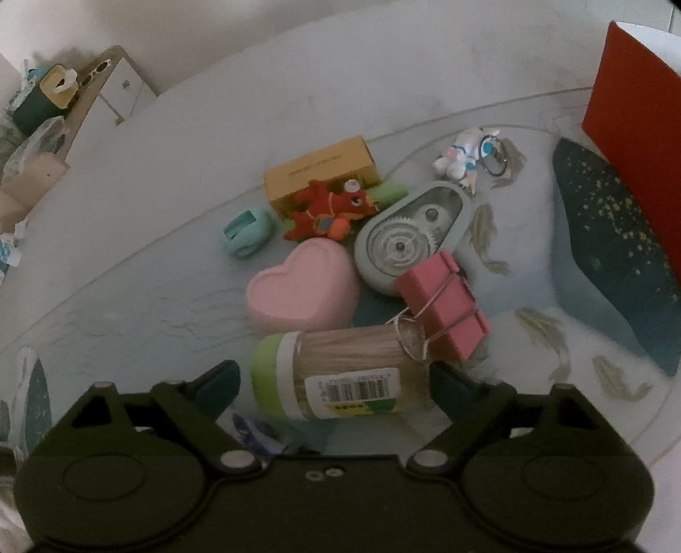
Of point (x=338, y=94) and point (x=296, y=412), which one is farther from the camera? point (x=338, y=94)
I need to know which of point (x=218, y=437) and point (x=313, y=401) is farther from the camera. point (x=313, y=401)
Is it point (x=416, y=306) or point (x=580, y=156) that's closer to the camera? point (x=416, y=306)
